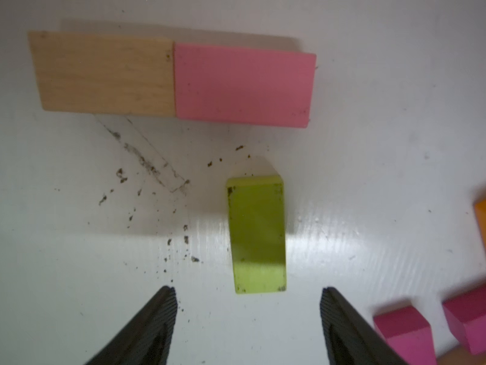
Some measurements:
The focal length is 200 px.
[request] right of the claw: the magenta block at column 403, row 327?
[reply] yep
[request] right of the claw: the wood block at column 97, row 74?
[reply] nope
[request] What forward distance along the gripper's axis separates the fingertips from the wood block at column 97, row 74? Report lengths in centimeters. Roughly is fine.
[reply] That'd be 3cm.
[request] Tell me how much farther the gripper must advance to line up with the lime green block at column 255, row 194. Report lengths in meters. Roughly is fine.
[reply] Close to 0.02m.
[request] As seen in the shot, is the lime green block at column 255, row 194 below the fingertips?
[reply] Nope.
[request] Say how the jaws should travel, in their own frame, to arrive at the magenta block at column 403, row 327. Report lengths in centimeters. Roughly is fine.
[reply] Move the gripper 10cm to the right, 5cm down and 1cm forward.
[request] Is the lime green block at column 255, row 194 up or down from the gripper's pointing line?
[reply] You'd move up.
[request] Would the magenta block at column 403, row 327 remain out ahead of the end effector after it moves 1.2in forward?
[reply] nope
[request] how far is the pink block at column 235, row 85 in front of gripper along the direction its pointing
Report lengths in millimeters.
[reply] Roughly 33mm ahead of the tips.
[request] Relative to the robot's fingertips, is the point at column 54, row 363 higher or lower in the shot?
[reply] In the shot, the point at column 54, row 363 appears lower than the robot's fingertips.
